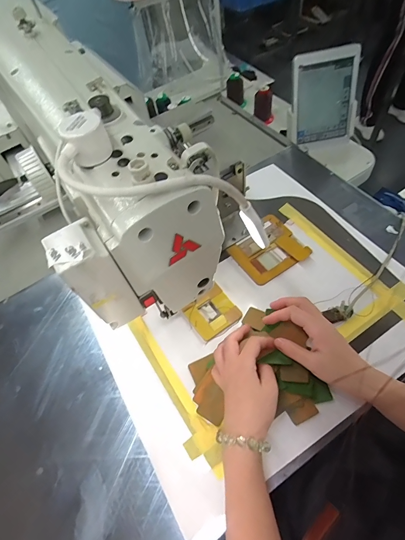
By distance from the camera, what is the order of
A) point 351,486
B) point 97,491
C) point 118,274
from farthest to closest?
point 351,486, point 97,491, point 118,274

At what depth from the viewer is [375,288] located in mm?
477

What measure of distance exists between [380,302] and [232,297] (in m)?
0.223

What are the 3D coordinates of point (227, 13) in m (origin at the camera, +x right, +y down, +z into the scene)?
(0.168, -1.746, 2.097)

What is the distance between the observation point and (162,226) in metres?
0.268

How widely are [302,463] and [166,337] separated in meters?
0.238

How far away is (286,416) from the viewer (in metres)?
0.390

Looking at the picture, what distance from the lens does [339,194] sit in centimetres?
59.1

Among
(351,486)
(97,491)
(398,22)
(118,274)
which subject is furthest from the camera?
(398,22)

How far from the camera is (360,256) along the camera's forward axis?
0.510m

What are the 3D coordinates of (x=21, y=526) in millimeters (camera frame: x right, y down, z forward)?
(-210, 297, 357)

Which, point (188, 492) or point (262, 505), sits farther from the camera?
point (188, 492)

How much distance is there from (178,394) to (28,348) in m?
0.256

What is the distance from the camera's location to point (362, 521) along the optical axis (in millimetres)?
406

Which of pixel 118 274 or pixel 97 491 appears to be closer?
pixel 118 274

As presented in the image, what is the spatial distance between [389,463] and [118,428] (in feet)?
1.348

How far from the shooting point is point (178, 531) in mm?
345

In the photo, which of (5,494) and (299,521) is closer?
(5,494)

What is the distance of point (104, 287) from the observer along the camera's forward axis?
0.942 feet

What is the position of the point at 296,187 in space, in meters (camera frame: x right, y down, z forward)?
(0.189, -0.167, 0.621)

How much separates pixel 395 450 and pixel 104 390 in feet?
1.472

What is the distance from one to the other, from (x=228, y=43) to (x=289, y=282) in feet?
8.039

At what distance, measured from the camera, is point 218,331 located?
1.498 feet
